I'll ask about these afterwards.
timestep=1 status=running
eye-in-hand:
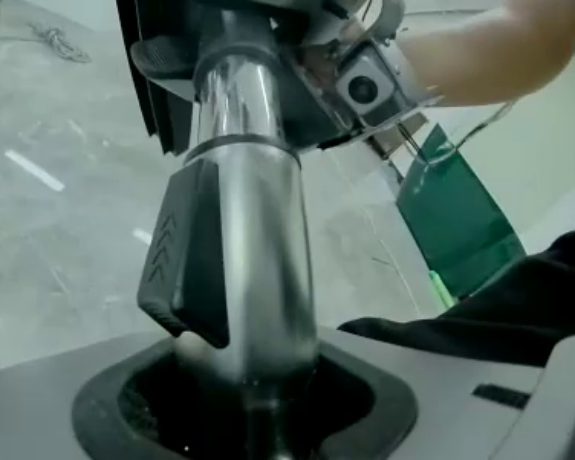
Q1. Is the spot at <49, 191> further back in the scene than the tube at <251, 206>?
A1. Yes

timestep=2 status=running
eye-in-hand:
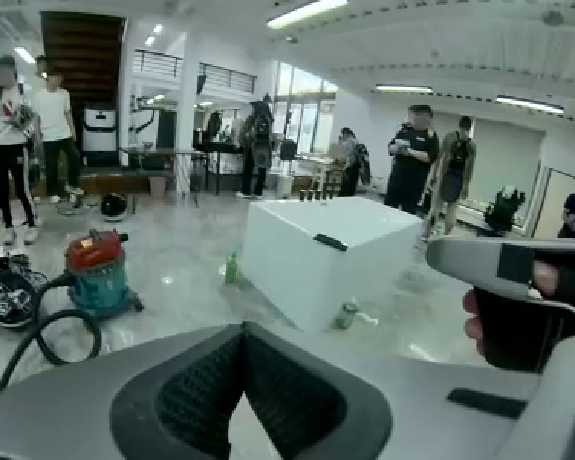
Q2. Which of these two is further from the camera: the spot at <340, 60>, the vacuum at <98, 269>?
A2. The spot at <340, 60>, by depth.

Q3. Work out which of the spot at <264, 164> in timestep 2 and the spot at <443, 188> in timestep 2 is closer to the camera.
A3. The spot at <443, 188> in timestep 2 is closer to the camera.

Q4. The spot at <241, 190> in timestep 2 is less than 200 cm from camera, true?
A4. No

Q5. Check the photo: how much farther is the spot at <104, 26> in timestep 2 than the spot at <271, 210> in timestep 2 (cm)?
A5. Roughly 46.3 cm.

